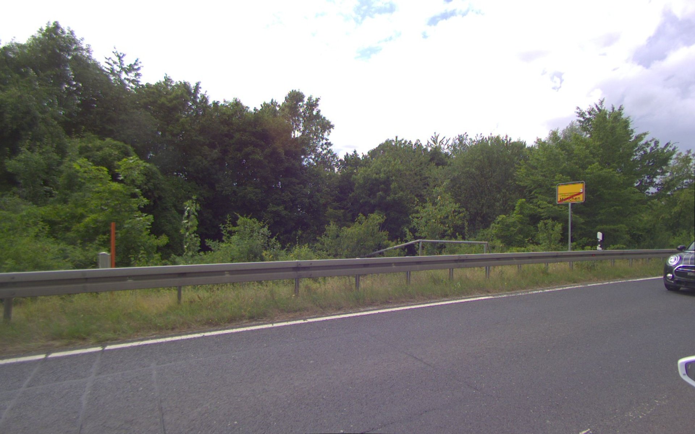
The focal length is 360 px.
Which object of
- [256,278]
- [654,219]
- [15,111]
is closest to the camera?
[256,278]

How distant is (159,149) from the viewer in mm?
24222

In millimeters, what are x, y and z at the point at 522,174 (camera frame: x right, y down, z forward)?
(9444, -2367, 19510)

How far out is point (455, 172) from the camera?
2491 cm

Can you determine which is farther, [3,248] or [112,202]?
[112,202]

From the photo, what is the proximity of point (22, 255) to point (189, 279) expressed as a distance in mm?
4058

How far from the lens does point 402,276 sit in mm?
8307

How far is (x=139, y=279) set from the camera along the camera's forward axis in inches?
200

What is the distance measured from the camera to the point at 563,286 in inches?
336

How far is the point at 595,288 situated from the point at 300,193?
21.2 meters

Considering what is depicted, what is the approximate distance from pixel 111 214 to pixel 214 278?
260 inches

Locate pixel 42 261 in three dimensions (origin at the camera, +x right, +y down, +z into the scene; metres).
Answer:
(-6.66, 0.88, 7.71)

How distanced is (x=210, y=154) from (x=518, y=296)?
22.2 metres

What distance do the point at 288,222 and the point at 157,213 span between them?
8.57 m

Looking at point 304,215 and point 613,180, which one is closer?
point 613,180

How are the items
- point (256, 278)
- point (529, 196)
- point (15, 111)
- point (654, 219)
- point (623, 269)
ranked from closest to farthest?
point (256, 278), point (623, 269), point (15, 111), point (529, 196), point (654, 219)

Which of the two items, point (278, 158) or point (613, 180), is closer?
point (613, 180)

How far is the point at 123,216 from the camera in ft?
32.8

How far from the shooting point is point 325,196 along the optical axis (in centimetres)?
3057

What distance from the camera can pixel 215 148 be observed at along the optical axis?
25.1 metres

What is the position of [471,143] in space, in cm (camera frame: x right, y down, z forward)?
(817, -493, 2408)

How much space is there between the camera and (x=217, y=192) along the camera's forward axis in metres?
24.4

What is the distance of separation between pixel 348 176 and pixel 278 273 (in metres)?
24.3
